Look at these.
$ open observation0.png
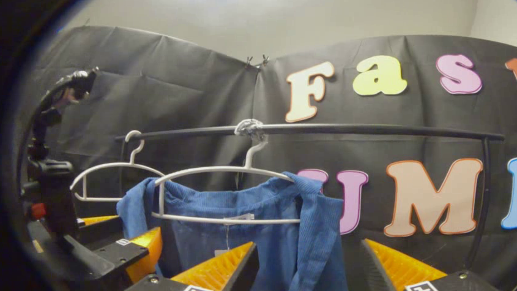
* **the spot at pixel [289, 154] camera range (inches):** 36.4
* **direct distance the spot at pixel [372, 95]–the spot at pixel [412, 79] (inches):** 8.0
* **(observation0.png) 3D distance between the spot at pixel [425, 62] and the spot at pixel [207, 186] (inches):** 49.0
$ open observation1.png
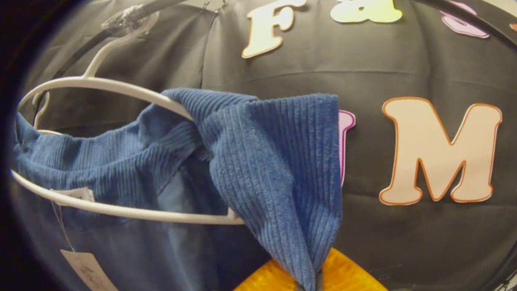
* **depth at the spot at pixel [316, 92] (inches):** 20.9
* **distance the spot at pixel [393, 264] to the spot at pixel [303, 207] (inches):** 22.5
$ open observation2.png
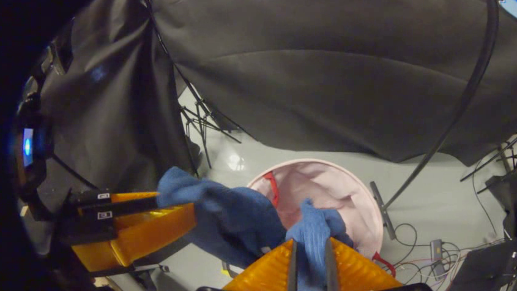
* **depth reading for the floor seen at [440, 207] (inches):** 23.5
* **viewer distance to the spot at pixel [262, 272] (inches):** 3.6
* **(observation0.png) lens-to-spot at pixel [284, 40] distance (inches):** 51.6
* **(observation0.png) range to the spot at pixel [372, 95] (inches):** 28.2
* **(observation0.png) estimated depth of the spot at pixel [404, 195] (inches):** 19.5
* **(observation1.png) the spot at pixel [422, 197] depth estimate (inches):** 13.6
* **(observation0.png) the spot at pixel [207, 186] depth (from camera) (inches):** 36.9
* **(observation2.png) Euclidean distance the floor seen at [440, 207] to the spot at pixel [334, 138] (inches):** 27.0
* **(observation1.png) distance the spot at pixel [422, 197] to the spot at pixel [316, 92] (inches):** 17.4
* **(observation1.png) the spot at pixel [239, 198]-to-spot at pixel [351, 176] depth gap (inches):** 14.6
